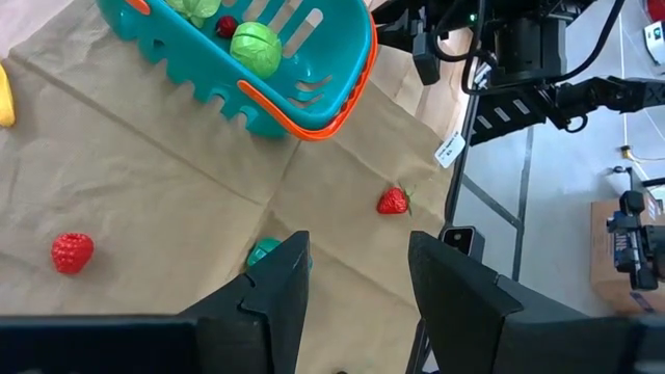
the spot at pixel column 447, row 131 z-depth (centimetres):
51
distance camera to the spot at pixel column 394, row 328 (centimetres):
37
the spot at pixel column 335, row 345 camera range (centimetres):
33
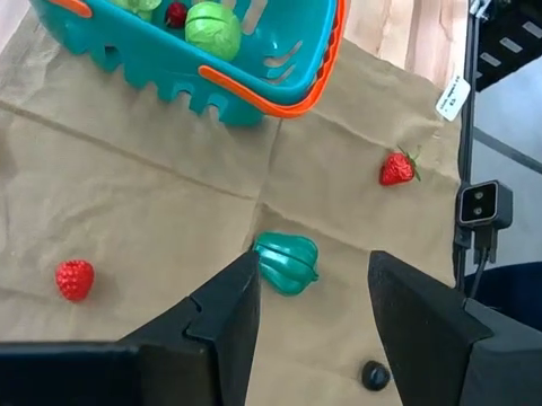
the spot at pixel column 163, row 200 z-depth (centimetres):
29
distance camera to the spot at pixel column 36, row 88 (centimetres):
28
the spot at pixel column 396, row 324 camera range (centimetres):
8
